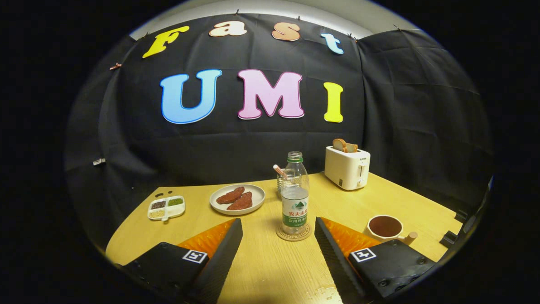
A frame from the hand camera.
Looking at the round coaster @ column 294, row 238 and the table @ column 268, row 267, what sits nearer the lens is the table.
Relative to the camera, the point at column 389, row 157 sits at a depth of 819 millimetres.
The estimated depth of the point at column 252, row 165 from the camera is 721 millimetres.
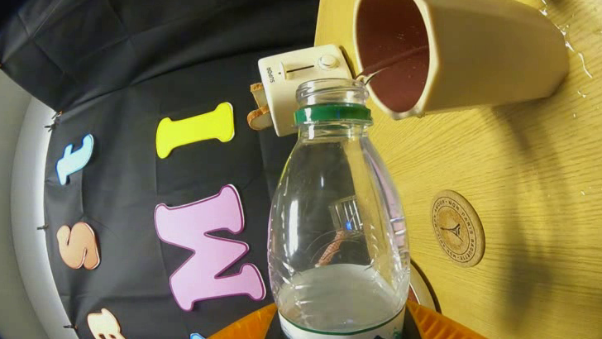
Looking at the point at column 139, row 231 and the point at column 337, row 211, what sits nearer the lens is the point at column 337, row 211.
Relative to the camera, the cup @ column 465, row 46 sits at a depth of 74 millimetres.
The estimated depth of the point at column 164, row 315 from the camera is 624 millimetres.
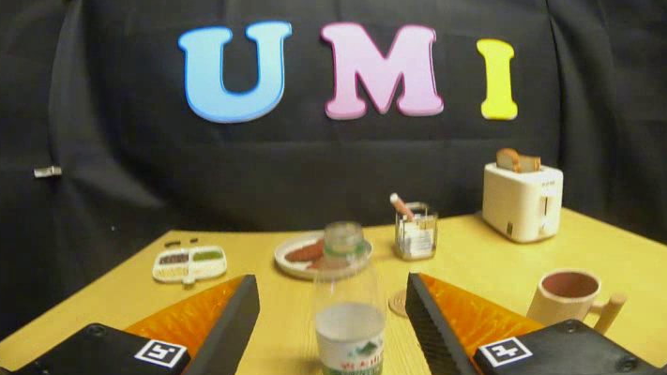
Looking at the point at column 300, row 101 and the point at column 295, row 306, what sits nearer the lens is the point at column 295, row 306.
Relative to the camera, the point at column 341, row 215 sits at a depth of 838 millimetres.
The estimated depth of the point at column 286, row 180 from the camera is 806 millimetres.
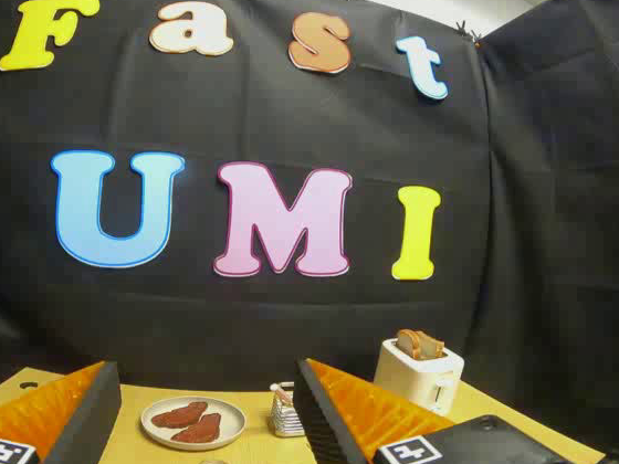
Looking at the plate @ column 193, row 422 and the point at column 371, row 286, what sits nearer the lens is the plate @ column 193, row 422.
Relative to the camera, the toaster @ column 419, row 372 sits at a depth of 619 millimetres.
The estimated depth of the point at column 189, row 366 from the camera is 776 millimetres.
